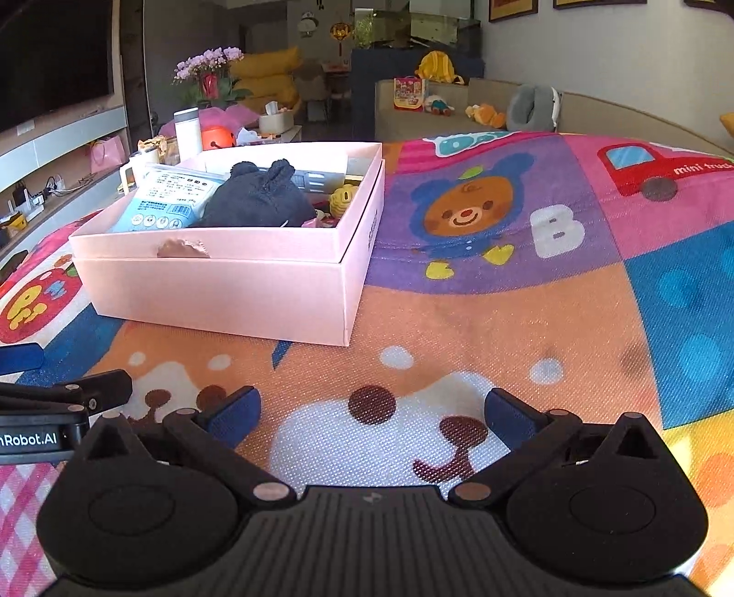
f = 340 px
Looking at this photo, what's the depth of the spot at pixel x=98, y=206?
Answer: ~1844 mm
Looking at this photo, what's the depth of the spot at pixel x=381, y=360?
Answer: ~177 mm
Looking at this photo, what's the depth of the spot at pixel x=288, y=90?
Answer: ~2057 mm
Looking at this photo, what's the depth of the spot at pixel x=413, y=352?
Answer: ~181 mm
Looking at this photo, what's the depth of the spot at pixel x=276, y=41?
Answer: ~4304 mm
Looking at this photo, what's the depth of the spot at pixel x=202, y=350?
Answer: ~179 mm
